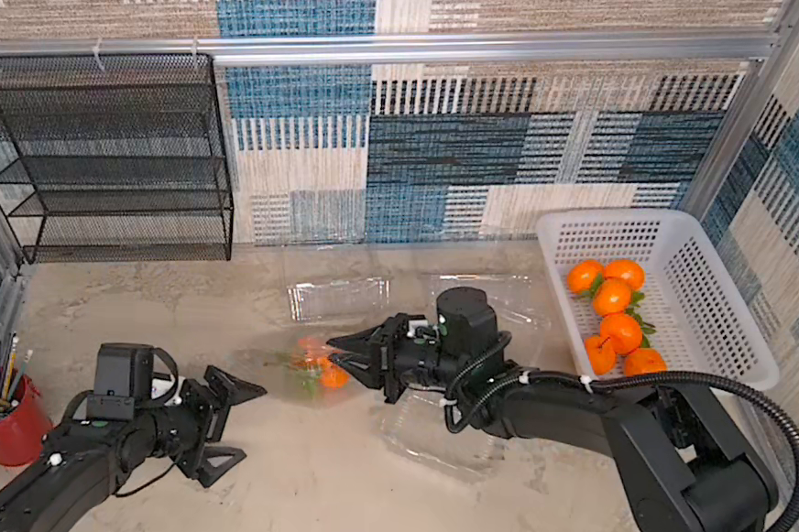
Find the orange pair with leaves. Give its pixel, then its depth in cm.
(586, 276), 110.9 cm
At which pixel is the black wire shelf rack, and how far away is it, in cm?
(96, 158), 112.5 cm
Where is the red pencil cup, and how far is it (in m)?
(0, 404), 0.931 m
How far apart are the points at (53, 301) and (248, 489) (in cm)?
48.9
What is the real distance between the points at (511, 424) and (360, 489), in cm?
28.9
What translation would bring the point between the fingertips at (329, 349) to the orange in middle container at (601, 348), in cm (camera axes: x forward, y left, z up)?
10.9, -40.3, -0.4
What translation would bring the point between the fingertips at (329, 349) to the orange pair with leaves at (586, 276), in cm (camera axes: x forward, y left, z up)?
19.2, -41.3, 10.8
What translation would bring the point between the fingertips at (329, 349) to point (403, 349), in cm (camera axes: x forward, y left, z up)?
-6.6, -9.0, 0.3
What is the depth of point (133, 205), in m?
1.182
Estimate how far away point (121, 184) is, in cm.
117.0
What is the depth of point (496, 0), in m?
0.930
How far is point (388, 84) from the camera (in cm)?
103.5
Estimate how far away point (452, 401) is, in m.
0.777
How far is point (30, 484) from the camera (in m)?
0.558
